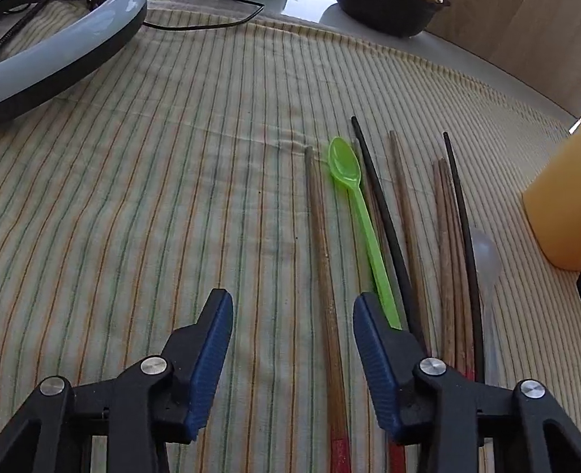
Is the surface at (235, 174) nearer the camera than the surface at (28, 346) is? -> No.
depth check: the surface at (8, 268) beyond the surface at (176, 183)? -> No.
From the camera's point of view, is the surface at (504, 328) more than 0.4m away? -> No.
